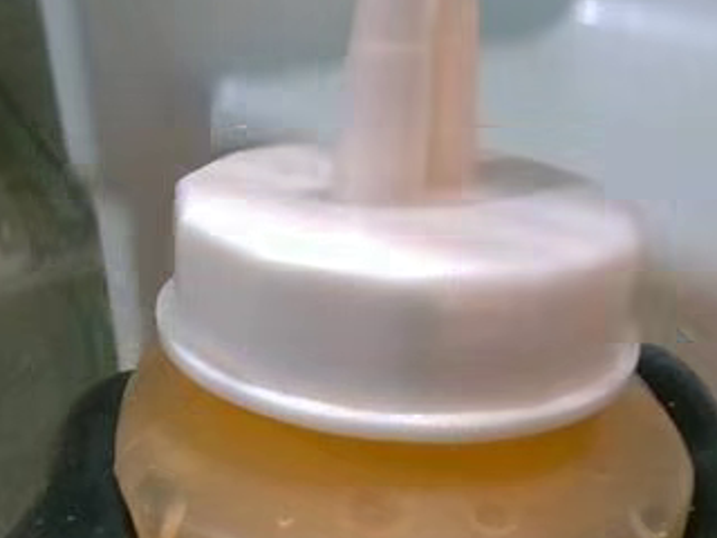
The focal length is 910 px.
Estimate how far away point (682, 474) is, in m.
0.066
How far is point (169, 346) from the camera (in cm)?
6.7
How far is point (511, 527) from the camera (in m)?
0.058
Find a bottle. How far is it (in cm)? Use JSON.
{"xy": [404, 478], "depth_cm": 5.9}
